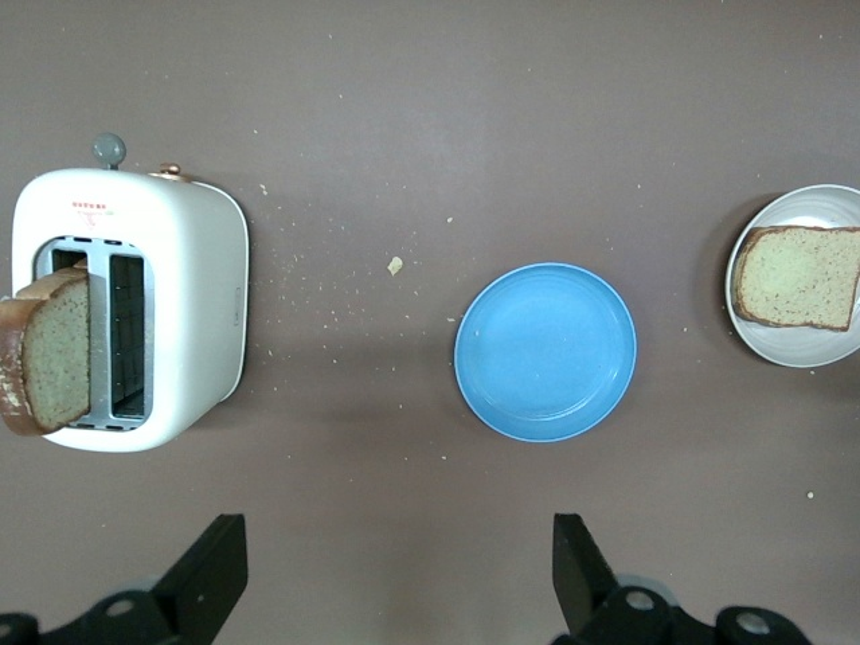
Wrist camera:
What is the two-direction offset between the gripper axis and the blue plate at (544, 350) (cm)? A rough figure will do. Answer in JSON. Count left and up as positive.
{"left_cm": -13, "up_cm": 0}
What is the two-direction offset between the gripper axis and the toaster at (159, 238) (cm)? A rough figure will do. Answer in JSON. Use signs: + is left and up.
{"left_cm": 20, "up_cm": 11}
What is the two-direction offset between the gripper axis and the bread slice at (46, 321) (cm)? A rough figure will do. Answer in JSON. Use signs: + is left and up.
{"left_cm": 25, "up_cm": 5}
Work out how far the toaster is from the camera's viewpoint. Give it in cm. A rough figure will do. Answer in JSON.
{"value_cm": 39}
How far is the blue plate from where the picture was taken (cm)? A rough figure will do. Answer in JSON.
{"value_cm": 58}
Question for the scene: gripper goes 10 centimetres ahead in its facing direction — is the bread slice at (46, 321) still beyond it? Answer in JSON.
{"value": true}
